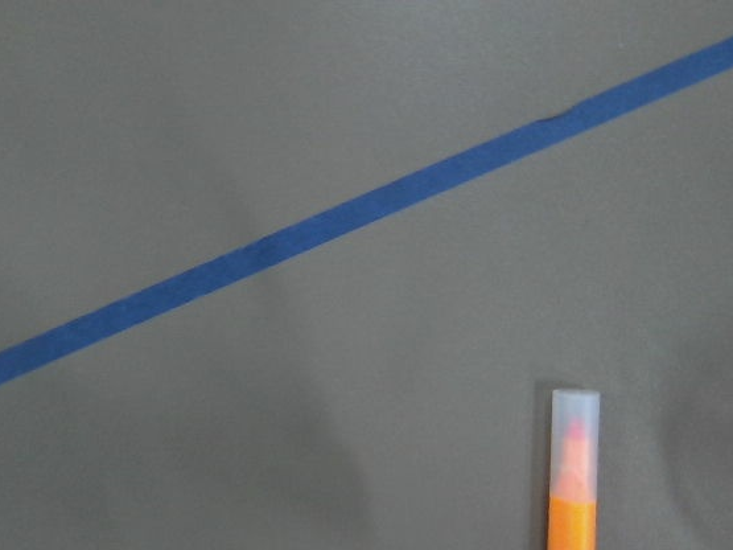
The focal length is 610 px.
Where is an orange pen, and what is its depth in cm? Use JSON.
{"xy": [571, 541], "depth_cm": 20.7}
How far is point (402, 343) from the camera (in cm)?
21.4
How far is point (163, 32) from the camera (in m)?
0.208
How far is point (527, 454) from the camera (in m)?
0.216
